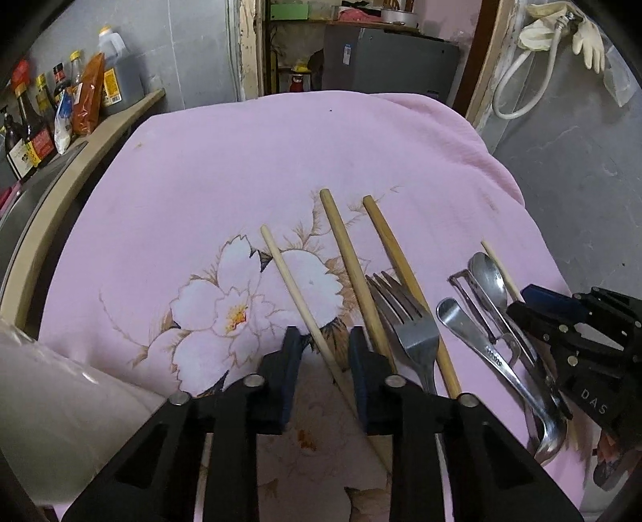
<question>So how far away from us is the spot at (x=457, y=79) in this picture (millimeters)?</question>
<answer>About 727 millimeters</answer>
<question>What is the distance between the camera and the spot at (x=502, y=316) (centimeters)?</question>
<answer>About 13.0 centimeters</answer>
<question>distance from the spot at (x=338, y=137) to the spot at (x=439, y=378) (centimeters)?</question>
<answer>About 21.9 centimeters</answer>
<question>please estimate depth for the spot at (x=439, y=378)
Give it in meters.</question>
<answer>About 0.114 meters</answer>
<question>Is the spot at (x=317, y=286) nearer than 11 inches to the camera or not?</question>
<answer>Yes</answer>
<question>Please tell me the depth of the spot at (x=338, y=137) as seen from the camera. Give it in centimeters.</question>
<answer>About 21.6 centimeters</answer>
